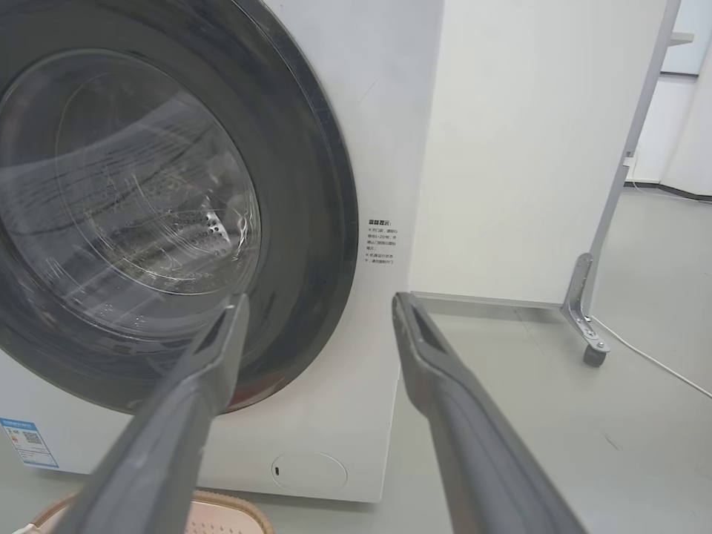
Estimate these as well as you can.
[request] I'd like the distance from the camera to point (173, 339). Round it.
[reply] Point (173, 339) sits 41 cm from the camera.
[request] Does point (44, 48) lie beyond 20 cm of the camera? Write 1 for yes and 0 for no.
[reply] 1
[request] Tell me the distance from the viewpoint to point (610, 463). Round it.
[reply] Seen from the camera, point (610, 463) lies at a depth of 65 cm.
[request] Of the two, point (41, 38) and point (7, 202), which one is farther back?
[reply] Comparing point (41, 38) with point (7, 202), the object at greater depth is point (7, 202).
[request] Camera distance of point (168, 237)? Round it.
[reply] Point (168, 237) lies at roughly 43 cm from the camera.
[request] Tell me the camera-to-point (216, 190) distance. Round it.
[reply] From the viewpoint of this photo, point (216, 190) is 39 cm away.
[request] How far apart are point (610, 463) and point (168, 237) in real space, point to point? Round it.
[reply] Measured point to point, point (610, 463) and point (168, 237) are 82 cm apart.
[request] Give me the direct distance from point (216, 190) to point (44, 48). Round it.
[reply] From point (216, 190) to point (44, 48) it is 18 cm.
